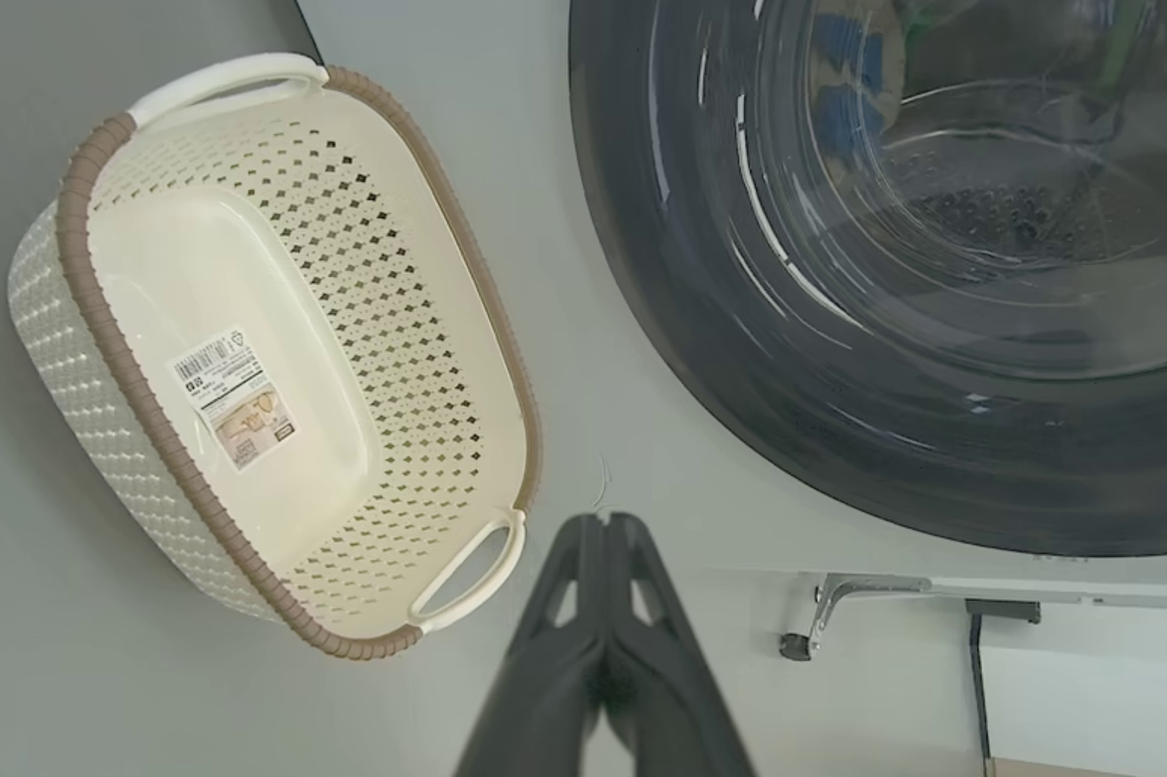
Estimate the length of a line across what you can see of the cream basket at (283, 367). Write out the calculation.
Real size ≈ 23.9 cm
Opposite edges: (100, 468), (479, 260)
Apparent size = sqrt((479 - 100)^2 + (468 - 260)^2) = 432 px
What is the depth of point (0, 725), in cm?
35.9
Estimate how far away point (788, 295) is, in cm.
42.7
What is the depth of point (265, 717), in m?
0.48
